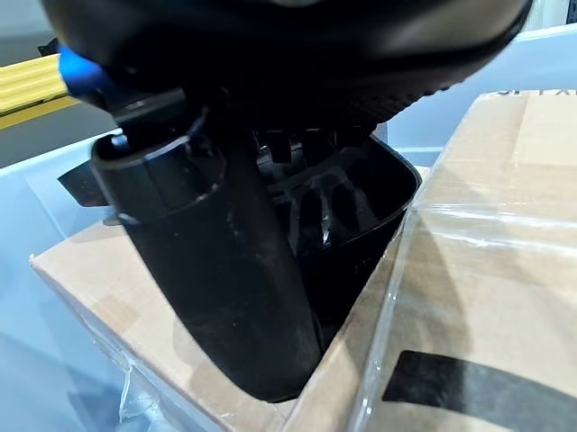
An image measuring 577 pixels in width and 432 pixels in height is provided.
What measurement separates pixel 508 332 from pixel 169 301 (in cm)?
8.8

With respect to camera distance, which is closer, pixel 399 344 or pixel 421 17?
pixel 421 17

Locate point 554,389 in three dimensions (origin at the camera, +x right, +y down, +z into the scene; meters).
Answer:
(0.062, 0.038, 0.062)

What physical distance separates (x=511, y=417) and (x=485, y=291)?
0.097 ft

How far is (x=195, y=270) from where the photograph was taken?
0.197ft

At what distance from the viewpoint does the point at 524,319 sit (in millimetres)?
72

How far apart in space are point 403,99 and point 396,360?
68 mm

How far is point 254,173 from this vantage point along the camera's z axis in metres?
0.06

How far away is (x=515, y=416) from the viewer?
6.0cm

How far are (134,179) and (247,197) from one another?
2.2cm

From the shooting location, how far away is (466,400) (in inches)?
2.55

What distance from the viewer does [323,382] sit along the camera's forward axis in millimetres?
73

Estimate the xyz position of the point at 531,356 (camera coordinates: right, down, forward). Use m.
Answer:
(0.061, 0.033, 0.068)

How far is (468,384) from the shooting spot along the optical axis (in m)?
0.07

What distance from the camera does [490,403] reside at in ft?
0.21

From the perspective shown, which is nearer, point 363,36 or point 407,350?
point 363,36

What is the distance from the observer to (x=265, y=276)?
0.07 meters

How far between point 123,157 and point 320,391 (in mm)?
73

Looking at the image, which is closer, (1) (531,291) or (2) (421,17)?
(2) (421,17)

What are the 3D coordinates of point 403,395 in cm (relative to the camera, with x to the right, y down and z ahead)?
(2.9, 4.3, 6.9)

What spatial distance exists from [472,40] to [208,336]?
8.7 cm
